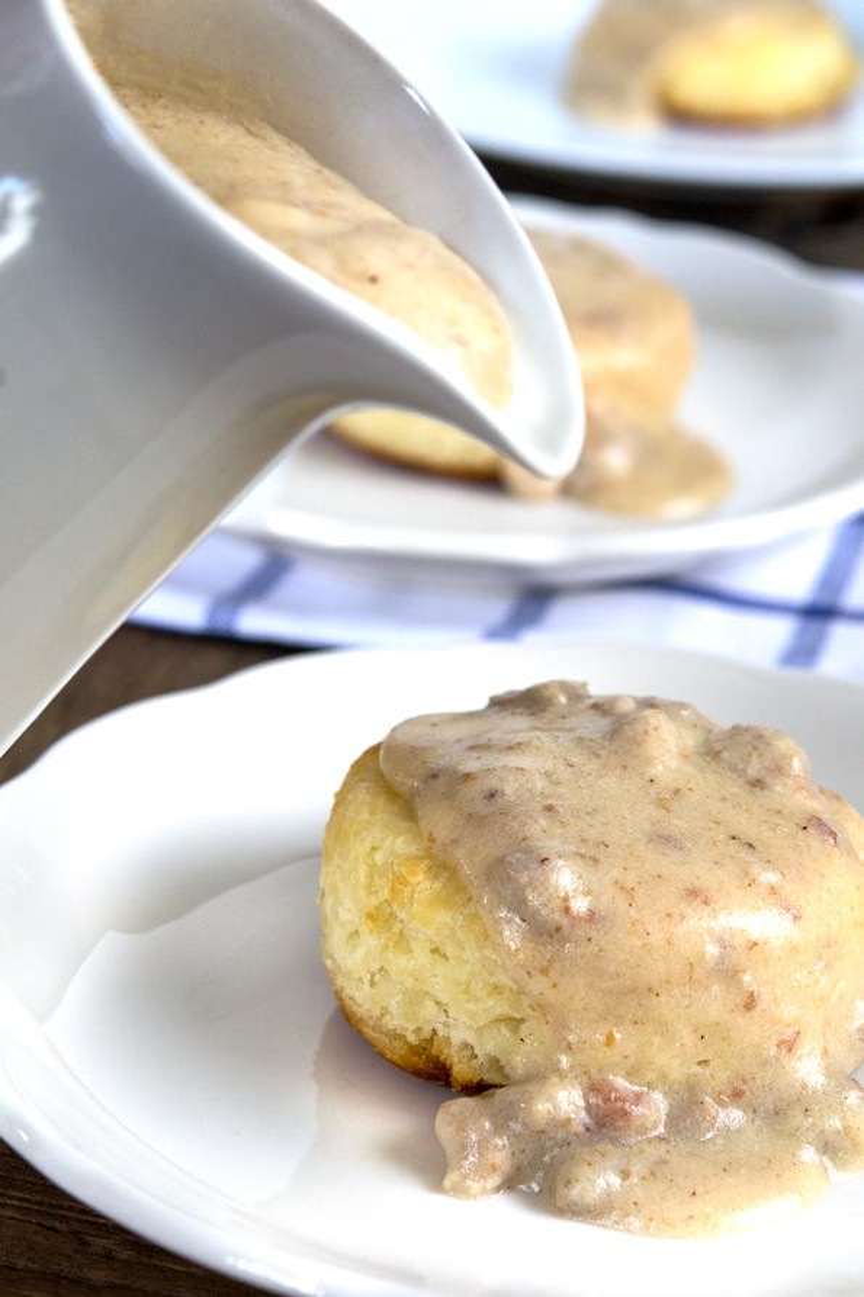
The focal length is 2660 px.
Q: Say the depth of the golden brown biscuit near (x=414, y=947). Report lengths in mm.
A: Around 337mm.
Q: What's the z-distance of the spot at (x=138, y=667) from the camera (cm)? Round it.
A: It's roughly 44cm from the lens.
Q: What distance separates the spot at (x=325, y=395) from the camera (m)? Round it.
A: It's about 0.31m away.
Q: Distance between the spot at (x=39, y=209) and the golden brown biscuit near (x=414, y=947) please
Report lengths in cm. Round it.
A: Approximately 10cm.
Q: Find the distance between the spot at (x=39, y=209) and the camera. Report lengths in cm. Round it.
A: Somewhere near 30cm.
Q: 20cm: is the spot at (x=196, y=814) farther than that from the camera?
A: Yep
